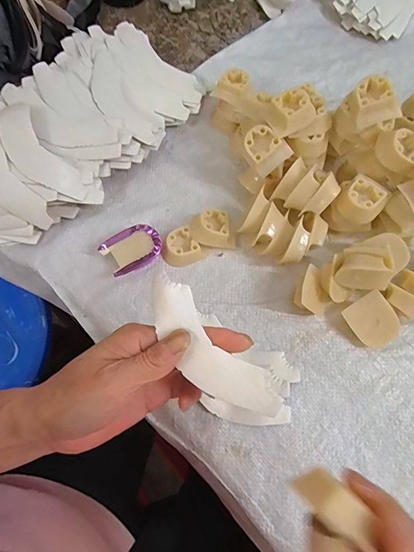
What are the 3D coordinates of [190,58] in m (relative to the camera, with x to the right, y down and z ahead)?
(-0.020, -0.277, 0.461)

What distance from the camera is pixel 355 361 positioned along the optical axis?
1.098 feet

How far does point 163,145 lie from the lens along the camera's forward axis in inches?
16.12

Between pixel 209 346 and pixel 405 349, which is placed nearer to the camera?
pixel 209 346

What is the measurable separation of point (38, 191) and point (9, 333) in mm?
347

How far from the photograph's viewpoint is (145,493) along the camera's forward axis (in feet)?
1.594

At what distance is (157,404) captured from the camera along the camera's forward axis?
268mm

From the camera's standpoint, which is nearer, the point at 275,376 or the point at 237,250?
the point at 275,376

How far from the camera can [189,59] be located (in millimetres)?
461

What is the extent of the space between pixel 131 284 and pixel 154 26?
0.360 meters

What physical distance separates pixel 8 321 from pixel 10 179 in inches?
13.44

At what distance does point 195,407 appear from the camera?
32.1cm

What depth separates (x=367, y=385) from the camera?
32.9cm

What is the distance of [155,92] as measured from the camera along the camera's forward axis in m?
0.394

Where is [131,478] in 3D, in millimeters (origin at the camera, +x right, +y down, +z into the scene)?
(-102, 274, 497)

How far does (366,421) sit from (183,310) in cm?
21.2

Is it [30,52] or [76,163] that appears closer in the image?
[76,163]

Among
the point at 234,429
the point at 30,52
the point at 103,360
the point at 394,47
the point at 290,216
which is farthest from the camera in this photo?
the point at 394,47

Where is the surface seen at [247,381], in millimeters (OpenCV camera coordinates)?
(26, 67, 230)

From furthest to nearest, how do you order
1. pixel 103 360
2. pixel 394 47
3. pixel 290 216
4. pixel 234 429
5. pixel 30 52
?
pixel 394 47
pixel 30 52
pixel 290 216
pixel 234 429
pixel 103 360

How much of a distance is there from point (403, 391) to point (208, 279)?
0.686 ft

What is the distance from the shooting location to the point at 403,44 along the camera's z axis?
0.471 m
